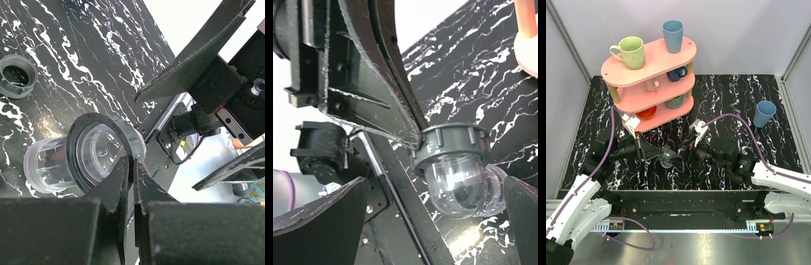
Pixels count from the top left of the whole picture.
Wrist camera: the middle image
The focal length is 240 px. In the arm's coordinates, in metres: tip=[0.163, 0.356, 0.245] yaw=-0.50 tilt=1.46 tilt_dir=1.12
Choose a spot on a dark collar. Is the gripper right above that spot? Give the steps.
Dark collar: at (450, 144)
Spot straight below the gripper: (452, 197)
Gap right in the picture: about 0.009 m
Gap up in the picture: about 0.030 m
Picture right, in the arm's axes = (cos(yaw), sin(yaw)) = (cos(-0.50), sin(-0.50)) = (0.878, -0.479)
Picture up, in the arm's axes = (-sin(yaw), cos(yaw)) = (0.479, 0.878)
Move = gap right * picture right + gap up * picture up = 0.009 * (0.878, -0.479) + 0.030 * (0.479, 0.878) = (0.022, 0.022) m
New position = tip + move = (0.163, 0.356) + (0.022, 0.022) = (0.185, 0.378) m
Distance to move = sqrt(0.022^2 + 0.022^2) = 0.031 m
Lined up (within 0.02 m)? 0.031 >= 0.02, so no
